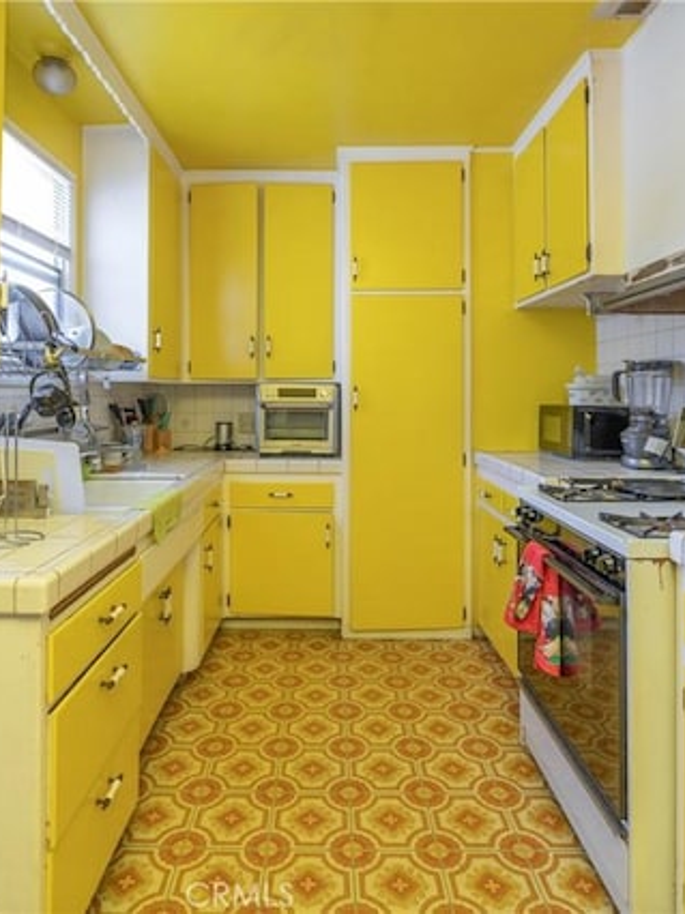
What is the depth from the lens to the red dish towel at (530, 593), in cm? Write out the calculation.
Edge pixels: (536, 541), (521, 632)
Real span parallel to the image plane ≈ 26.4 cm
Span in the image = √((536 − 521)² + (632 − 541)²) = 92 px
Focal length ≈ 630 px
Depth = focal length × real span / span in the image = 630 × 26.4 / 92 = 180.8 cm
